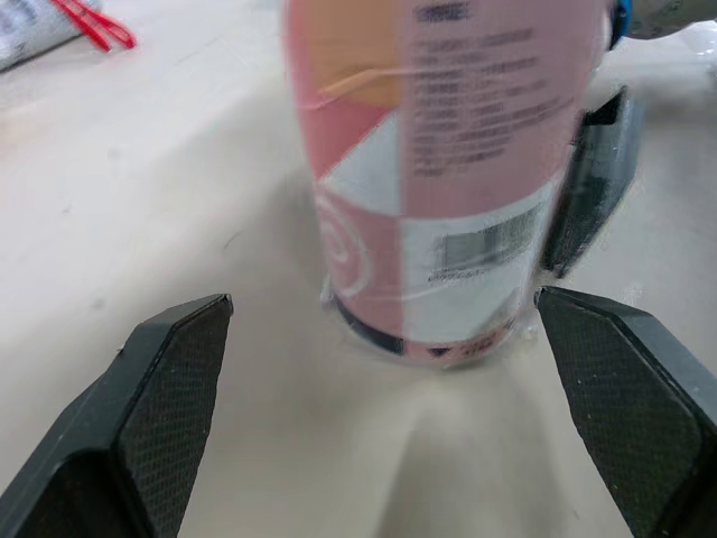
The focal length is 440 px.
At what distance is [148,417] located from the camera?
0.062 metres

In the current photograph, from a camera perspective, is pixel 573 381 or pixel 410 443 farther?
pixel 410 443

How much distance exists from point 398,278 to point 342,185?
26 millimetres

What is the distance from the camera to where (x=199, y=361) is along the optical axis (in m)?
0.083

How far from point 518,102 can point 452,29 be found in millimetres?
17

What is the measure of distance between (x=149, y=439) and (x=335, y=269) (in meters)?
0.065

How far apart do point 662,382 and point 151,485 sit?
75 millimetres

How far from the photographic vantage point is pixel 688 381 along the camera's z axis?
0.061m

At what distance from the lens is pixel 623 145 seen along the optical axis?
138mm

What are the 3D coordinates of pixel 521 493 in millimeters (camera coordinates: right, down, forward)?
(40, 55, 108)

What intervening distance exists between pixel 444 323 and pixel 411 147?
5.1 centimetres

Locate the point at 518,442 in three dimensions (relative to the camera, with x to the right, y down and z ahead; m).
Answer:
(0.042, 0.046, 0.117)

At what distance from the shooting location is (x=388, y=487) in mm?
111

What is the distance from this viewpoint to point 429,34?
0.064m

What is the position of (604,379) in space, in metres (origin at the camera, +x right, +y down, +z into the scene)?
(0.042, 0.019, 0.076)

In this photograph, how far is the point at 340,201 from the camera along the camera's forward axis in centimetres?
9.4

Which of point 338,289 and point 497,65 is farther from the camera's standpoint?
point 338,289

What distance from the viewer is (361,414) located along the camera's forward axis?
126 mm

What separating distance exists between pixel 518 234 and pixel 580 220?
1.73 inches

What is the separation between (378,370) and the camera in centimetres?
13.6

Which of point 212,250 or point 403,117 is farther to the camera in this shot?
point 212,250

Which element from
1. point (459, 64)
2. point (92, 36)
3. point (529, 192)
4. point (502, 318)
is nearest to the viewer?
point (459, 64)

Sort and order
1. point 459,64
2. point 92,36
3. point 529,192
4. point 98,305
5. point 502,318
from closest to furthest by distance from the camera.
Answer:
1. point 459,64
2. point 529,192
3. point 502,318
4. point 98,305
5. point 92,36
